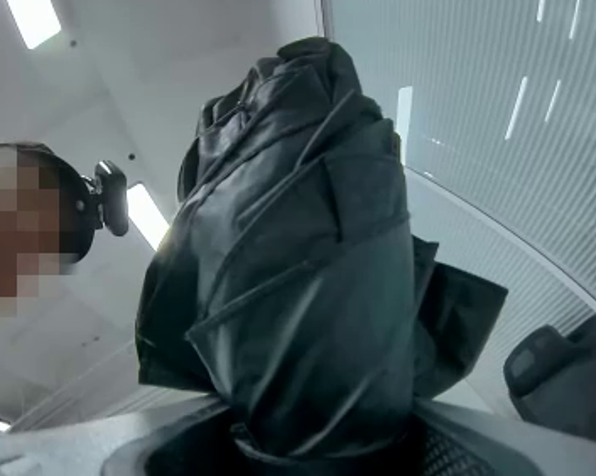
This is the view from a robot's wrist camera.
**Question:** Which is closest to the camera between the surface at column 303, row 34 and the surface at column 470, row 218?
**Answer:** surface at column 470, row 218

**Question:** The surface at column 169, row 73 and the surface at column 414, row 120: which of them is farther from the lens?
**Answer:** surface at column 169, row 73

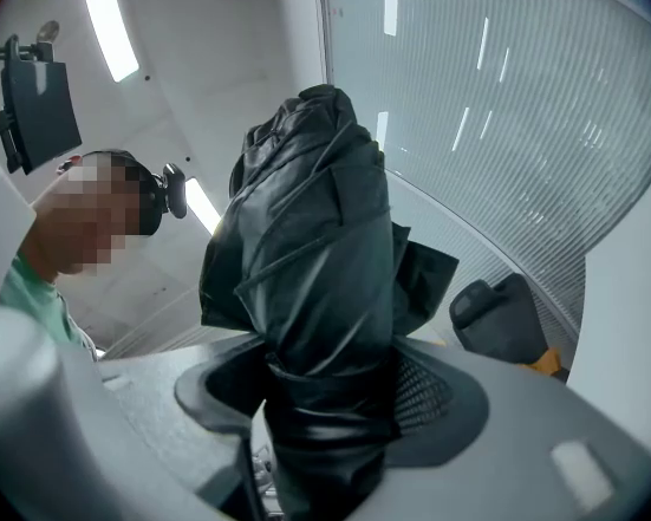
**Question:** Which is closest to the camera between the surface at column 300, row 85 and the surface at column 194, row 171?
**Answer:** surface at column 300, row 85

**Question:** The surface at column 319, row 337 and the surface at column 187, row 111: which of them is farther from the lens?
**Answer:** surface at column 187, row 111

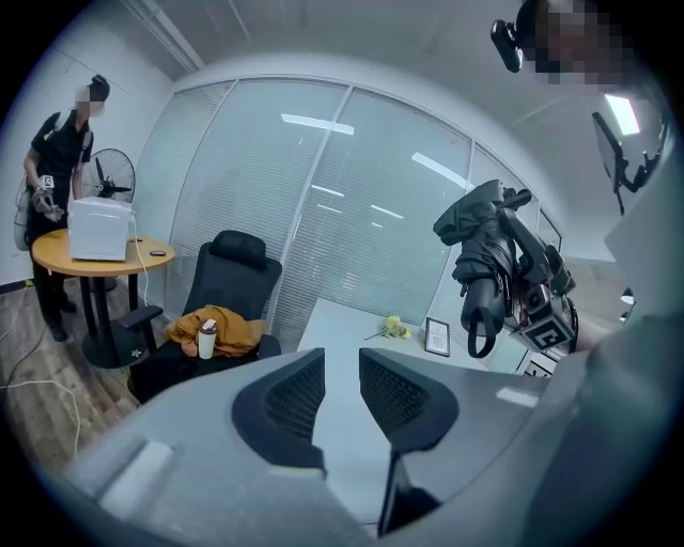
**Question:** Which is closest to the camera between the surface at column 236, row 281 and the surface at column 391, row 291?
**Answer:** surface at column 236, row 281

**Question:** The surface at column 278, row 307 and the surface at column 343, row 330: which of them is farther from the lens?
**Answer:** surface at column 278, row 307

